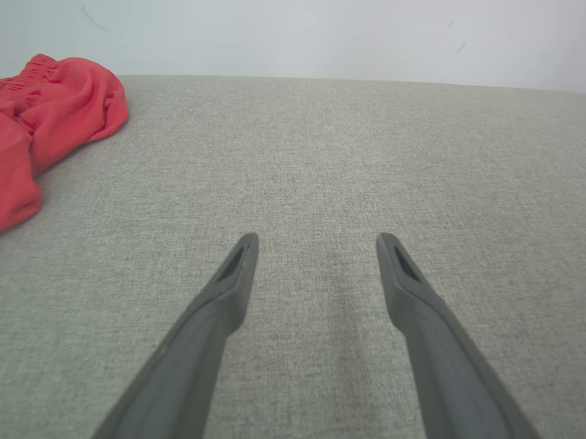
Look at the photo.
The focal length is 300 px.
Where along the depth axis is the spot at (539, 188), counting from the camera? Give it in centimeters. 18.6 centimeters
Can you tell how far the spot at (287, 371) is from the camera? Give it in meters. 0.118 meters
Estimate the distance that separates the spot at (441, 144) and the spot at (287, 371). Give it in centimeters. 19.2 centimeters
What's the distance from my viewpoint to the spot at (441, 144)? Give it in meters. 0.219 meters
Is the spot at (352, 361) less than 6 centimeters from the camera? no
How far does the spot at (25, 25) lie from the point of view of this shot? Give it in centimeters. 42.3 centimeters
